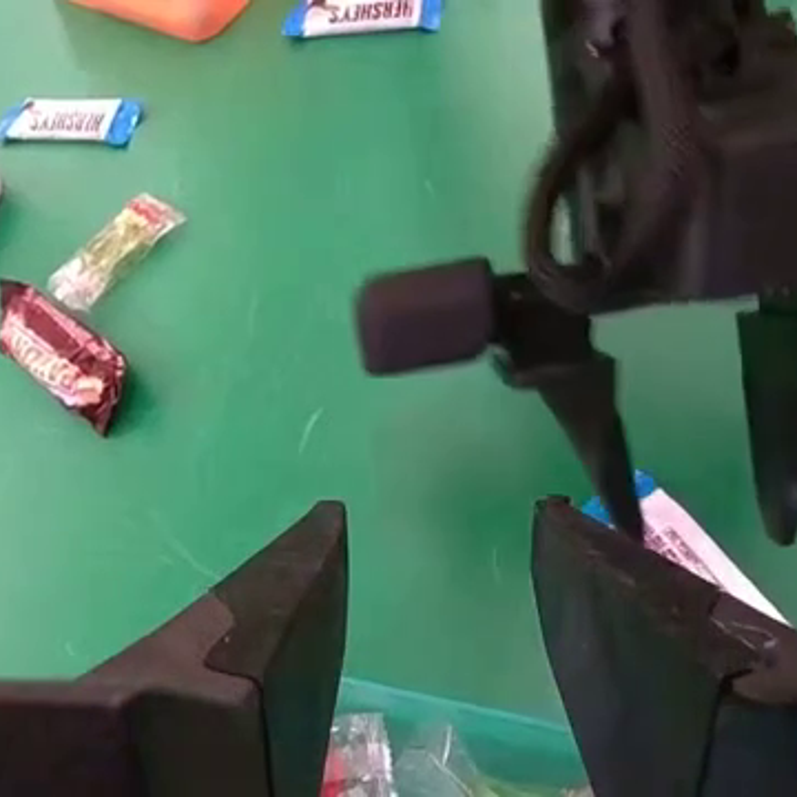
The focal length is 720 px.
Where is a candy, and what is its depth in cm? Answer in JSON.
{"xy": [71, 361], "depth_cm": 33.6}
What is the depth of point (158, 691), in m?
0.04
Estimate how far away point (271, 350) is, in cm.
34.3
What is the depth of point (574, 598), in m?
0.09
